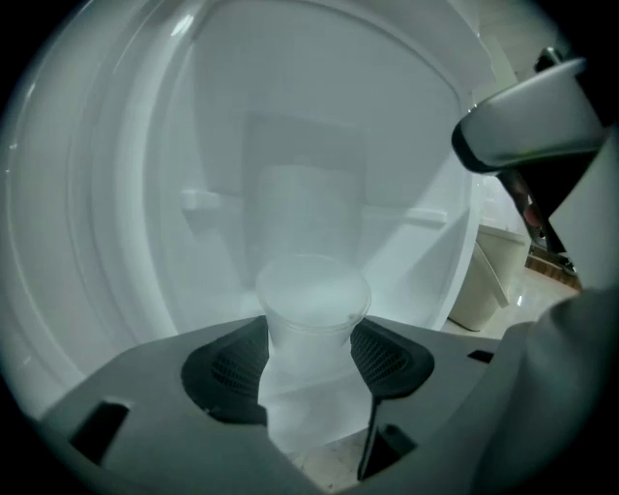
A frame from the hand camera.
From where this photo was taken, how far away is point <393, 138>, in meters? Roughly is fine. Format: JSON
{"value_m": 0.18}

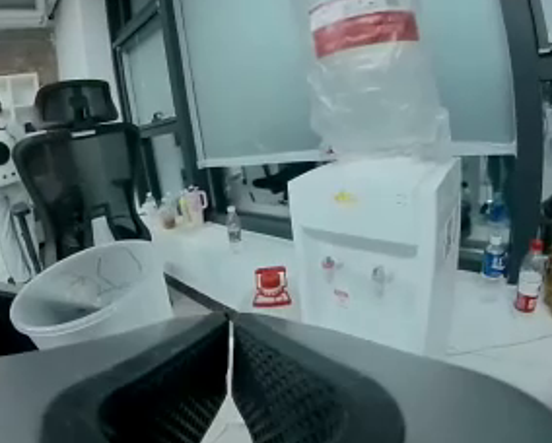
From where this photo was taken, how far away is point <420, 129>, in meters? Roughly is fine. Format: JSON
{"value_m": 0.50}

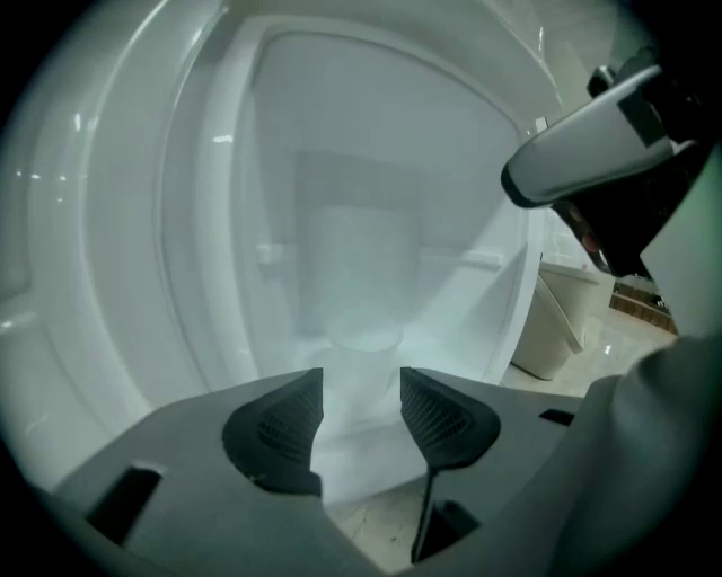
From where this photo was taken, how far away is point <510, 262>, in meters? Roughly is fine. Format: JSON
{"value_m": 0.15}

